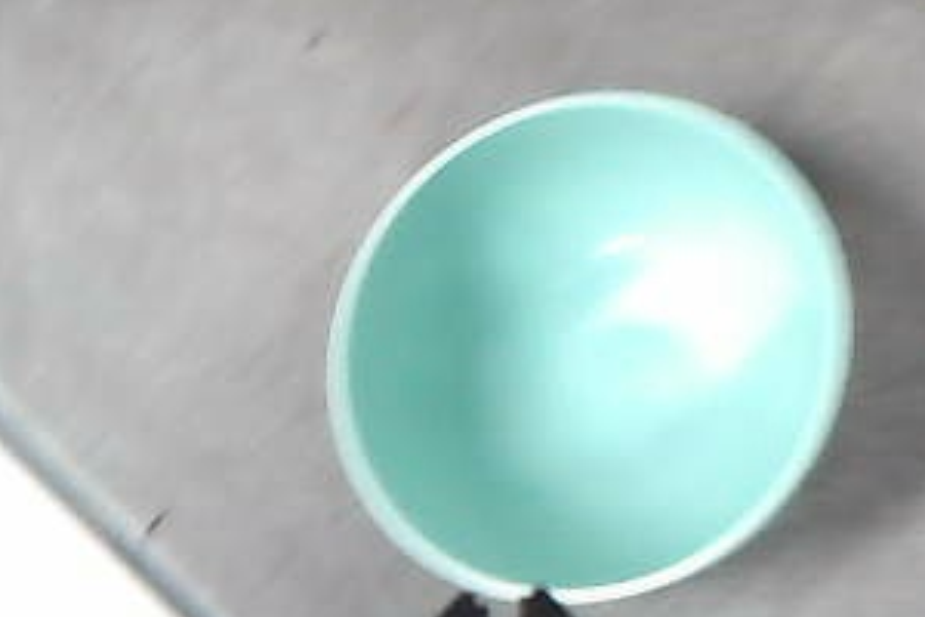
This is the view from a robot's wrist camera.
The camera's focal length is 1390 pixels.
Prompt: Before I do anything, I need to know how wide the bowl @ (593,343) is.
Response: approximately 4.7 inches

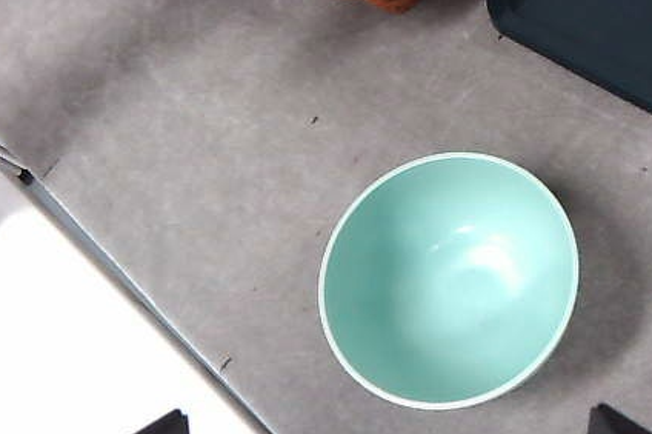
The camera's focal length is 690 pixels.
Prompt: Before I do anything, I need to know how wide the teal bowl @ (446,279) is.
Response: approximately 4.6 inches

